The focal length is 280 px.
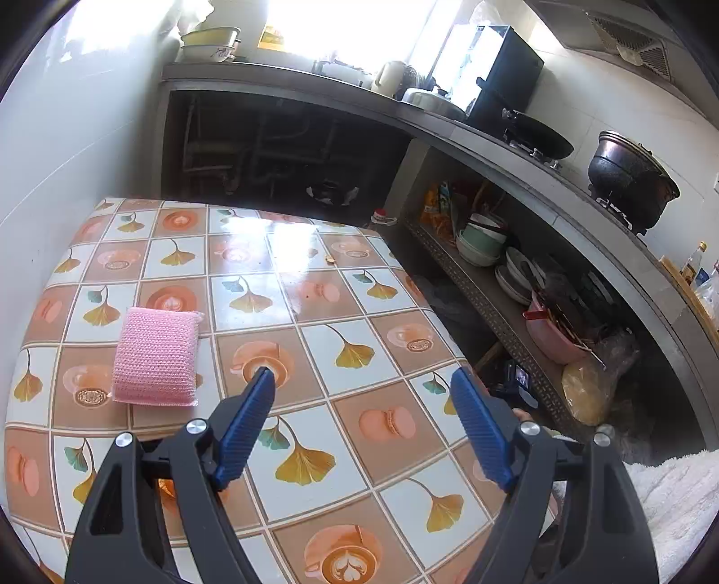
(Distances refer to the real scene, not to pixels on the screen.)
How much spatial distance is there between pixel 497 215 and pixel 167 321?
1.411 metres

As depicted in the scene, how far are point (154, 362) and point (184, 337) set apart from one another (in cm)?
4.0

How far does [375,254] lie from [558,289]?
2.368 feet

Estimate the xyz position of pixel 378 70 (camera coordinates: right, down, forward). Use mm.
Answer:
(112, -1347, 1184)

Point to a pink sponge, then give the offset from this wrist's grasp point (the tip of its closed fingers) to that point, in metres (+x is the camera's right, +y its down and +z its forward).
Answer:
[157, 360], offset (-0.178, 0.017, 0.063)

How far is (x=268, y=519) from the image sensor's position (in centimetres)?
15.8

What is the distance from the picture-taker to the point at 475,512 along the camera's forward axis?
0.667 feet

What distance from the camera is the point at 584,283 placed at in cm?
73.5

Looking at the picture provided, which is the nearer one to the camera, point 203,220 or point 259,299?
point 259,299

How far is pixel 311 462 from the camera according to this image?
210 mm

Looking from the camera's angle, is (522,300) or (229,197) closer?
(522,300)

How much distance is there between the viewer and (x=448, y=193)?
1009mm

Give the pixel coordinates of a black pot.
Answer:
(629,175)

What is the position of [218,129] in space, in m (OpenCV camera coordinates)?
(-0.737, -0.903, 1.104)

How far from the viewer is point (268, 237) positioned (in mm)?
436

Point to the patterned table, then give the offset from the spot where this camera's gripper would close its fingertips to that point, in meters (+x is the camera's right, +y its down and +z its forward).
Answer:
(315, 292), offset (-0.060, -0.047, 0.247)

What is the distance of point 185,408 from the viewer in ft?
0.661

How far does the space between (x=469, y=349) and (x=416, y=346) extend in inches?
35.60

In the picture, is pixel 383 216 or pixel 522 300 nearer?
pixel 522 300

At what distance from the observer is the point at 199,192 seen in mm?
1293
